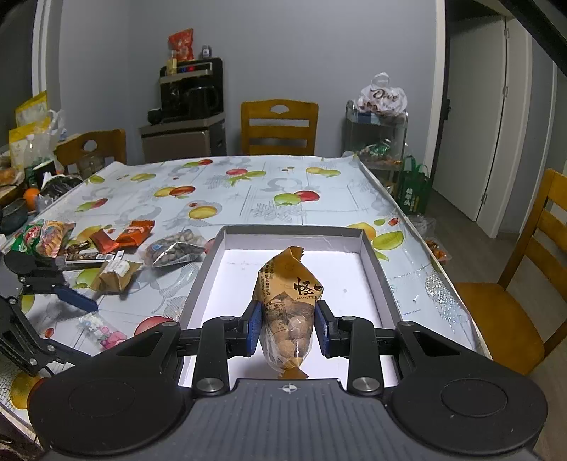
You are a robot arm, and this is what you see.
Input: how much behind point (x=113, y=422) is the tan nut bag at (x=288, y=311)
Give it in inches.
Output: 3.8 inches
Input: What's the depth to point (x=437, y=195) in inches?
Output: 101.4 inches
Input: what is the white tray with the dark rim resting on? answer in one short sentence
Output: it's on the table covered with a fruit-print tablecloth.
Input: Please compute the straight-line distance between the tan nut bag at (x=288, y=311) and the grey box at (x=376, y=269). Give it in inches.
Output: 7.1 inches
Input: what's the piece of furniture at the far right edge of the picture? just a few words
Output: a wooden chair
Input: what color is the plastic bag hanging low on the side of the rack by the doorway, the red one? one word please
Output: green
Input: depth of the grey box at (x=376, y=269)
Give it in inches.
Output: 11.1 inches
